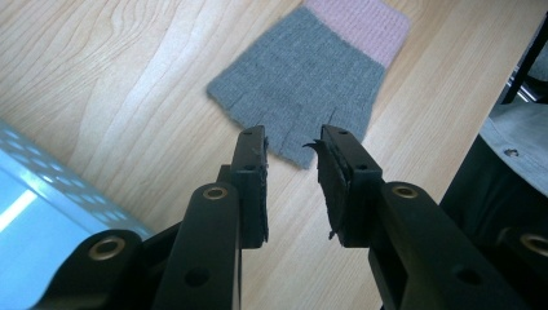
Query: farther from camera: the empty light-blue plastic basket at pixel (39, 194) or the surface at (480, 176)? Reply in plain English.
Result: Between the empty light-blue plastic basket at pixel (39, 194) and the surface at (480, 176), the object deeper in the scene is the surface at (480, 176).
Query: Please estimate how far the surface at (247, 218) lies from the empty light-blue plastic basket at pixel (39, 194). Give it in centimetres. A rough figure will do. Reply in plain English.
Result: The distance of the surface at (247, 218) from the empty light-blue plastic basket at pixel (39, 194) is about 8 centimetres.
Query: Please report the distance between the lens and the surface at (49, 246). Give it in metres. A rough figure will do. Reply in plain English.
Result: The depth of the surface at (49, 246) is 0.17 metres.
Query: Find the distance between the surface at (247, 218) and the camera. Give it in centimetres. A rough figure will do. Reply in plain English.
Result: In camera coordinates, the surface at (247, 218) has a depth of 8 centimetres.
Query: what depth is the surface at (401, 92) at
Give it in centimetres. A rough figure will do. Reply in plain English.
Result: Seen from the camera, the surface at (401, 92) lies at a depth of 23 centimetres.
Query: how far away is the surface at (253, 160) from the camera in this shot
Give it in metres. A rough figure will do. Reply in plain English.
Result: The depth of the surface at (253, 160) is 0.09 metres.
